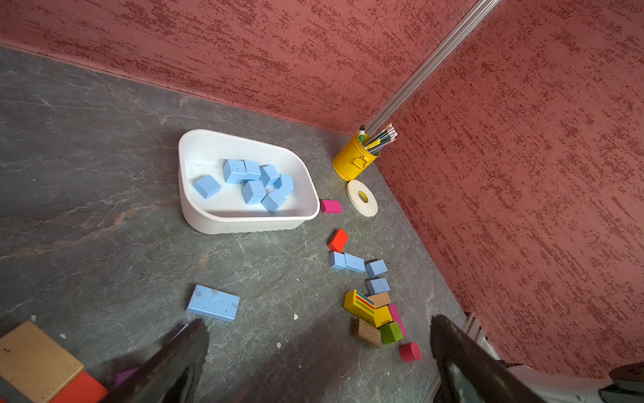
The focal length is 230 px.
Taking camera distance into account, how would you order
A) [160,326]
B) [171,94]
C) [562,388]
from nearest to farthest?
[160,326], [562,388], [171,94]

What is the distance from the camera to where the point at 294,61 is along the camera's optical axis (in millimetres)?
556

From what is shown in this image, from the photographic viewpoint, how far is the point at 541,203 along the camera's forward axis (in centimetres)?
62.5

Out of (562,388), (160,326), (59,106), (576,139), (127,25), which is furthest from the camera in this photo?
(576,139)

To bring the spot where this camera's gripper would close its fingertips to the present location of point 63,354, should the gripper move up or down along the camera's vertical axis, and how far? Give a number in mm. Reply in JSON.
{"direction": "down", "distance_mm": 74}

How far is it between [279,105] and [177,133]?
311 mm

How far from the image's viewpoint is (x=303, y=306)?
390mm

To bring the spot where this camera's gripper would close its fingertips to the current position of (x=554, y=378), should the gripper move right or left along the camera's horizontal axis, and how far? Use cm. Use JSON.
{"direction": "right", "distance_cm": 32.7}

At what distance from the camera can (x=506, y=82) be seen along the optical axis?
66.5 cm

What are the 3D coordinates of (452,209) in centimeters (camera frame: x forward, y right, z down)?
(77.9, 45.7, 3.2)

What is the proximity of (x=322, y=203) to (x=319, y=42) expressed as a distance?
360 millimetres

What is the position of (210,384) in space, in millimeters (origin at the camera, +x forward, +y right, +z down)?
(264, -127, 202)

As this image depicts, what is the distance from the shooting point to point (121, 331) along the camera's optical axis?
0.242 m

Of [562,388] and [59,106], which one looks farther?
[59,106]

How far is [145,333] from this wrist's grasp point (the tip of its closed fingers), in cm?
26.6

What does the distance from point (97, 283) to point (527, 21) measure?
1062 mm

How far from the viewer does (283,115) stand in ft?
2.277

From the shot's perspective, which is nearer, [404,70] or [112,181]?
[112,181]

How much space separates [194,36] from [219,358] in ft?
1.647

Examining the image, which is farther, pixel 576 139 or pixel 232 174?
pixel 576 139

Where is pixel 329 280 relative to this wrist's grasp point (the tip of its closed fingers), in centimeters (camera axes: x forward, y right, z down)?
(36.1, 2.0, 10.3)

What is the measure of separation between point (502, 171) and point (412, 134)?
0.309m

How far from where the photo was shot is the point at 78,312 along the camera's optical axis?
0.231 meters

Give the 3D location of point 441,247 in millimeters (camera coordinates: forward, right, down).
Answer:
(807, 437, 160)

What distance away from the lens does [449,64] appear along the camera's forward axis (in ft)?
2.508

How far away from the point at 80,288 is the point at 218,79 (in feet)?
1.439

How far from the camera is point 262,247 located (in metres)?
0.402
